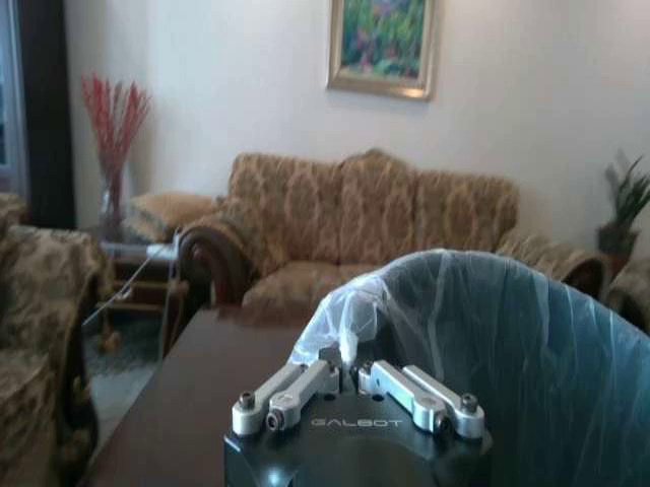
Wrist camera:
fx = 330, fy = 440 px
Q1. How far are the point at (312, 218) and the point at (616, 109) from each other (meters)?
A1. About 2.61 m, straight-line.

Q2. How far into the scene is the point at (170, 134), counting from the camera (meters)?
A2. Its depth is about 2.39 m.

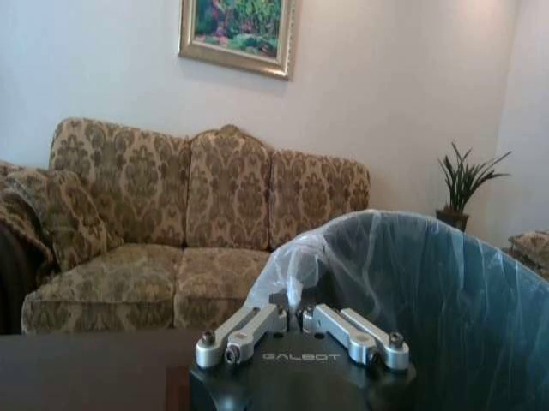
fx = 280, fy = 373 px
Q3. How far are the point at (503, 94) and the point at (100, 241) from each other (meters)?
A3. About 3.51 m, straight-line.

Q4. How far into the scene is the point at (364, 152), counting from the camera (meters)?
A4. Its depth is about 2.37 m.

